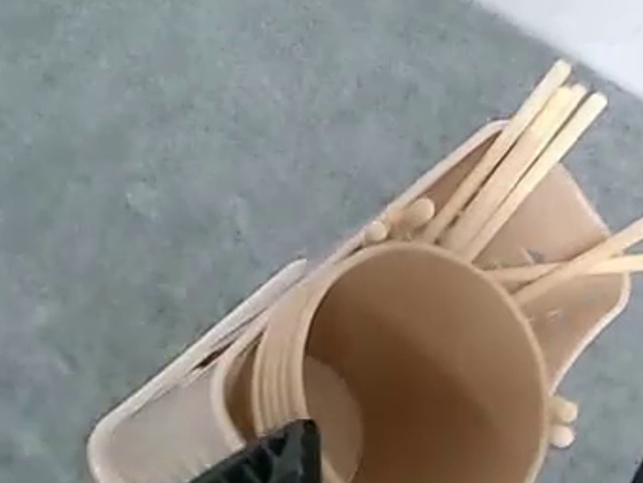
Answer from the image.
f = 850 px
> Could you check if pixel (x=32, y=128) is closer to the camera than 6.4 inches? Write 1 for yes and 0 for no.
0
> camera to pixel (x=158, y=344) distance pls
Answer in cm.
36.4 centimetres
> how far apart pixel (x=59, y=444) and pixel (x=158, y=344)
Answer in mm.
57 millimetres
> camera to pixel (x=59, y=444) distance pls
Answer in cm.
33.4 centimetres
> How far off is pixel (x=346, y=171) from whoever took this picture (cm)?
43.5 centimetres
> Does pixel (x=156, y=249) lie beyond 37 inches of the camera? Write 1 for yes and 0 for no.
0
